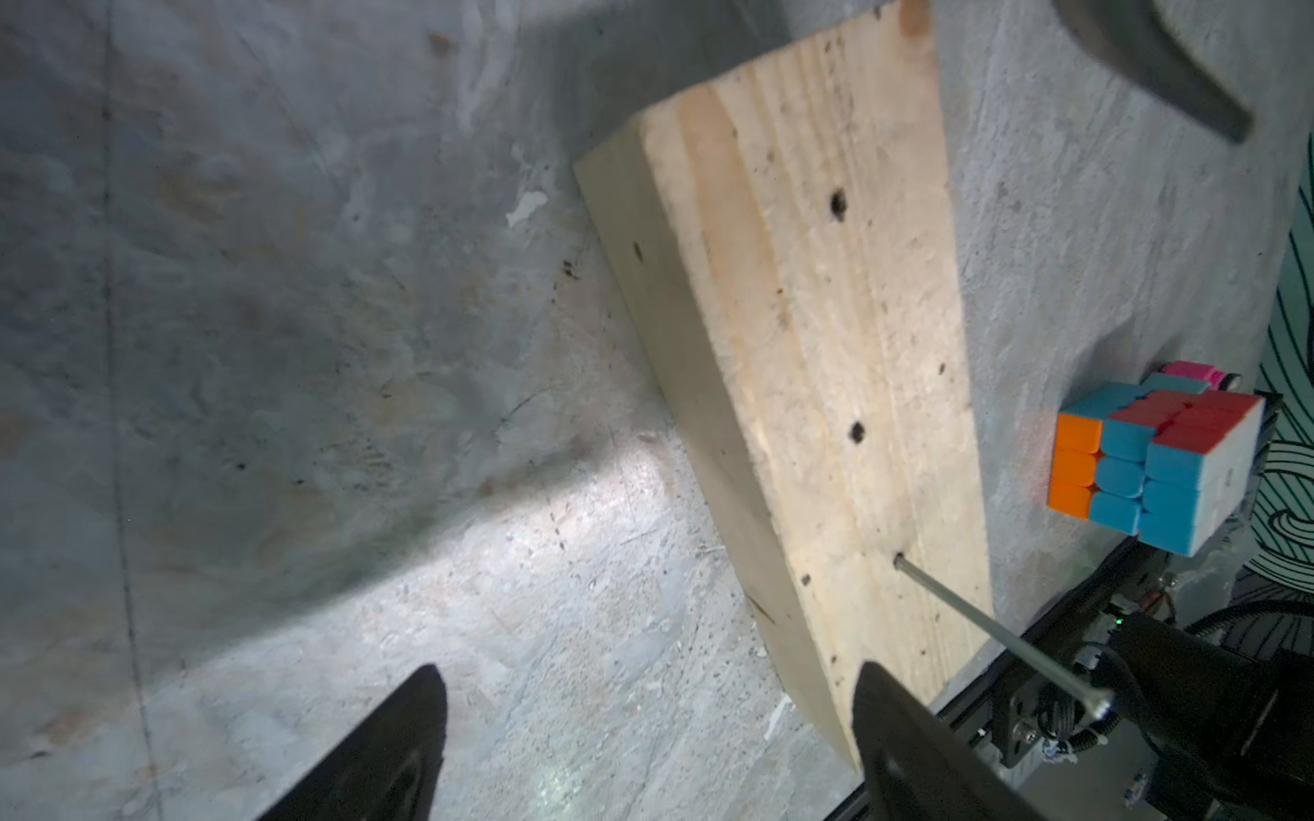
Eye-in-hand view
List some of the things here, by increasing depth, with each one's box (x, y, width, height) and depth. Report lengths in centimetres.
1. wooden block: [576, 0, 416, 764], 9.7 cm
2. rubik's cube: [1048, 374, 215, 182], 21.0 cm

